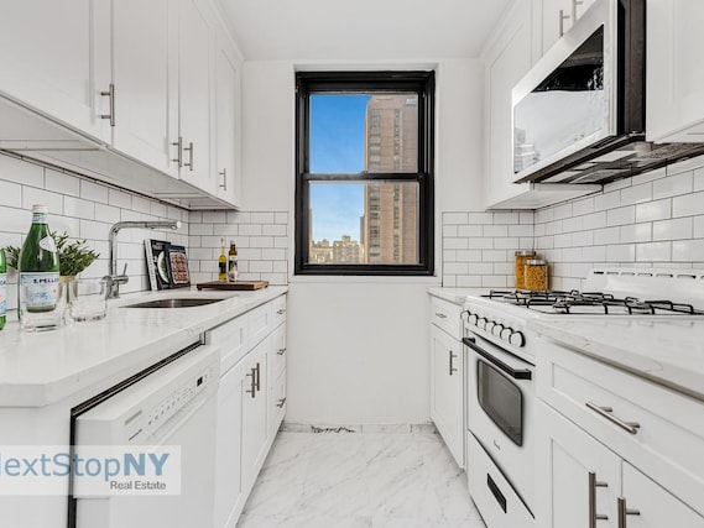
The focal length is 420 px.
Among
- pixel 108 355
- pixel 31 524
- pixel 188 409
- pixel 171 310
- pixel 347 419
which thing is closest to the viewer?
pixel 31 524

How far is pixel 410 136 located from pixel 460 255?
36.0 inches

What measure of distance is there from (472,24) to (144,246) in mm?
2184

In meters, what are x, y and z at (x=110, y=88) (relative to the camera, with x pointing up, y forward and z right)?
(0.52, 1.22, -0.72)

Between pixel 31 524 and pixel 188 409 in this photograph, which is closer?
pixel 31 524

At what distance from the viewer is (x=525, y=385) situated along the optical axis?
135 cm

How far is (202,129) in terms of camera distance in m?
2.03

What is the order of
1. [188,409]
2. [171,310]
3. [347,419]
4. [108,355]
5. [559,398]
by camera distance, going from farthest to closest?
[347,419] → [171,310] → [559,398] → [188,409] → [108,355]

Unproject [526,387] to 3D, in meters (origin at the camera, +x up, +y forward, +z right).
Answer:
(-0.39, 1.35, 0.55)

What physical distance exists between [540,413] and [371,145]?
221 centimetres

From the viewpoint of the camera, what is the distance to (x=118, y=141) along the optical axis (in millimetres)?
1269

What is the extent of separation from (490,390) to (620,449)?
851 millimetres

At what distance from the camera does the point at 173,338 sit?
95 centimetres

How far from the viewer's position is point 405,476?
213cm

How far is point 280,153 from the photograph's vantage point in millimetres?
2773

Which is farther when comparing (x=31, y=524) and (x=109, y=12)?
(x=109, y=12)

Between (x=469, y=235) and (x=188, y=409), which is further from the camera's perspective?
(x=469, y=235)

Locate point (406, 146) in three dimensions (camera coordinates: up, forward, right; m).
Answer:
(0.83, 2.97, 0.38)

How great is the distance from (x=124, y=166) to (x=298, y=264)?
4.78ft

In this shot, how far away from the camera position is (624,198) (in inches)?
73.0

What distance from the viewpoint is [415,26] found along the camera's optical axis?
238cm

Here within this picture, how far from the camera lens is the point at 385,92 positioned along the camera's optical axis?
2.92 m

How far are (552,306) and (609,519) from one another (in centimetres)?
72
